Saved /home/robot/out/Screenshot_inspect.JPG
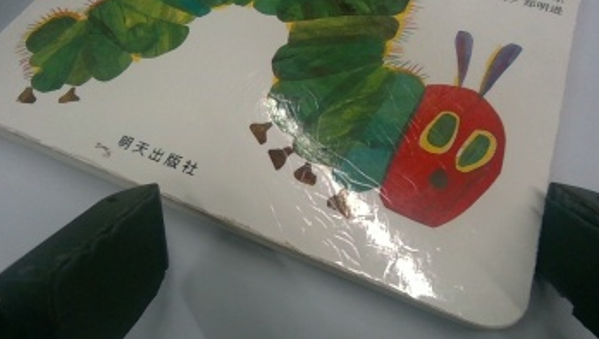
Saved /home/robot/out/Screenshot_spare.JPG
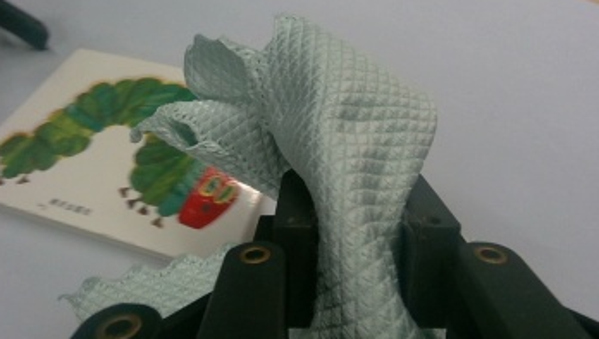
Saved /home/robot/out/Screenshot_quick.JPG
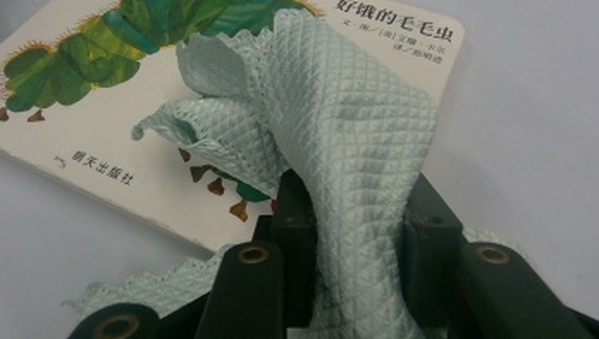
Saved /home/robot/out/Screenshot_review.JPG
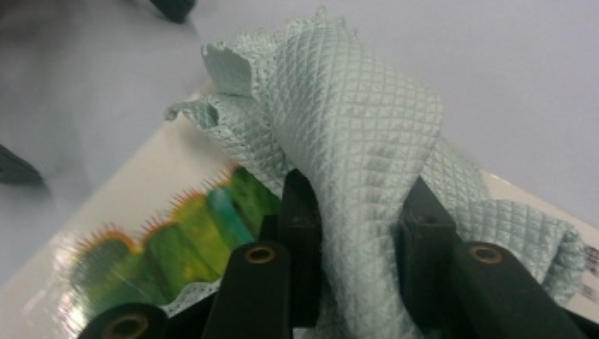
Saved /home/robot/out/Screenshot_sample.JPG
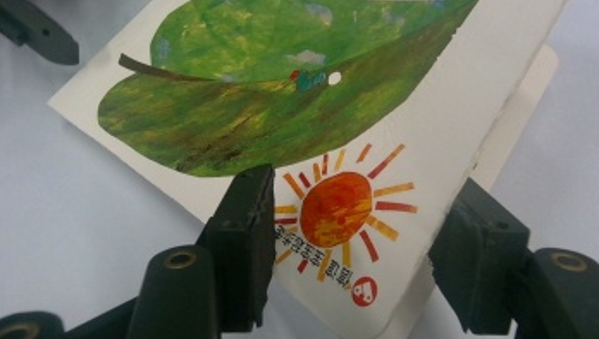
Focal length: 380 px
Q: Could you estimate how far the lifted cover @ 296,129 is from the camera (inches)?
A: 4.8 inches
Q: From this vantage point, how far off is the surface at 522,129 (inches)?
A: 5.5 inches
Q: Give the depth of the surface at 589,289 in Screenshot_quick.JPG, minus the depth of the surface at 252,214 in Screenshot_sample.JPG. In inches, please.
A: 1.2 inches
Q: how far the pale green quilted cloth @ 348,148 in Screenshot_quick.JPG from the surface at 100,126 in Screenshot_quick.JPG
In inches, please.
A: 4.1 inches
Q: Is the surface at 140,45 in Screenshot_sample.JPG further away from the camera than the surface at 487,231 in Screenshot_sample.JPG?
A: yes
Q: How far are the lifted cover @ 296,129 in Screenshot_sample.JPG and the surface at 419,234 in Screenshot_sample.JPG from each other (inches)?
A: 2.1 inches
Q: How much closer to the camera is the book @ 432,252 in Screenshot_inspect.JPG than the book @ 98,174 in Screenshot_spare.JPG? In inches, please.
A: 5.6 inches
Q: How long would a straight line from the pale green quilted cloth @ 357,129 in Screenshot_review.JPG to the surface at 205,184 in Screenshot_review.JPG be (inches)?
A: 2.4 inches
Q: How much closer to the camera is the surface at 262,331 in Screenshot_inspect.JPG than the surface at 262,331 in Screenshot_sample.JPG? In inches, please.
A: 1.2 inches
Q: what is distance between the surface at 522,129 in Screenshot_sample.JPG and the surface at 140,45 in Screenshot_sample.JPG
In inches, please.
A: 6.9 inches
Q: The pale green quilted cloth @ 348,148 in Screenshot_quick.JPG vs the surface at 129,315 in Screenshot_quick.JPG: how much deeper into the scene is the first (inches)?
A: 0.9 inches
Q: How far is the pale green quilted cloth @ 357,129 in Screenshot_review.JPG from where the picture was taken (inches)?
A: 3.2 inches
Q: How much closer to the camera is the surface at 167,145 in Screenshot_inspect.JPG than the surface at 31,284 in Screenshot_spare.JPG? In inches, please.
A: 4.0 inches
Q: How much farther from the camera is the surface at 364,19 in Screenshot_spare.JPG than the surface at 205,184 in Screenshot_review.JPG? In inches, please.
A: 7.5 inches
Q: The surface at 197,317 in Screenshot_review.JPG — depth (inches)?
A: 2.5 inches
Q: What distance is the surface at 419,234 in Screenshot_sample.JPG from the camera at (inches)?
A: 3.4 inches
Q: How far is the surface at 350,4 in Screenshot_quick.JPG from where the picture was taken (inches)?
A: 6.5 inches
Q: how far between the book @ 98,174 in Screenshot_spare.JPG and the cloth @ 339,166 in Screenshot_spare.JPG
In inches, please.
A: 7.5 inches
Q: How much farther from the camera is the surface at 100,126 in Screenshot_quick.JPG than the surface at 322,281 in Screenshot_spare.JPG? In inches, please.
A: 2.5 inches
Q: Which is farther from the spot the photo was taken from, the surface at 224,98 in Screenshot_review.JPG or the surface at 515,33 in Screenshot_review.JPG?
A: the surface at 515,33 in Screenshot_review.JPG
